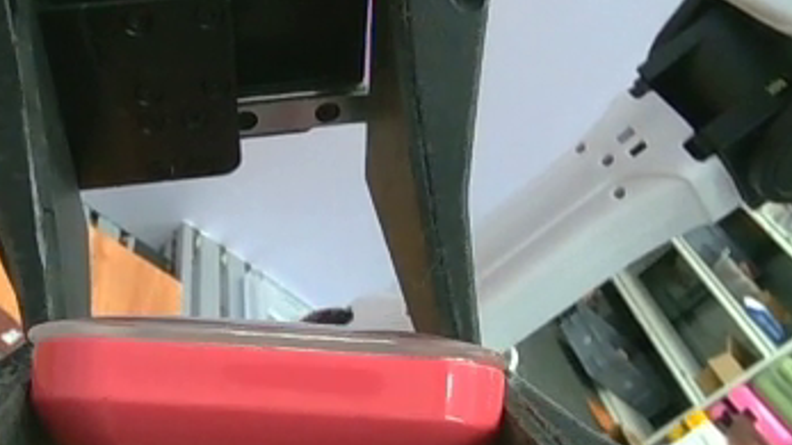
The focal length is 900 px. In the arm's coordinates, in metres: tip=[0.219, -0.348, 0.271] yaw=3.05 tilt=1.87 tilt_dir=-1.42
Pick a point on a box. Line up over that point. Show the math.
Box: at (263, 414)
Going straight down, the gripper lands: below the picture
Offset right in the picture ≈ -0.011 m
Offset up in the picture ≈ -0.033 m, ignoring height (the point only appears above the landing spot because of the viewpoint)
Picture right, in the arm's axes = (cos(yaw), sin(yaw)) = (cos(3.05), sin(3.05)) = (-0.996, 0.091)
Picture up, in the arm's axes = (-sin(yaw), cos(yaw)) = (-0.091, -0.996)
Move = offset right × picture right + offset up × picture up = -0.011 × (-0.996, 0.091) + (-0.033) × (-0.091, -0.996) = (0.014, 0.032) m
Target = tip + move = (0.219, -0.348) + (0.014, 0.032) = (0.233, -0.316) m
Distance to move = √(0.014² + 0.032²) = 0.035 m
Lined up before the move (within 0.02 m)? 0.035 ≥ 0.02, so no
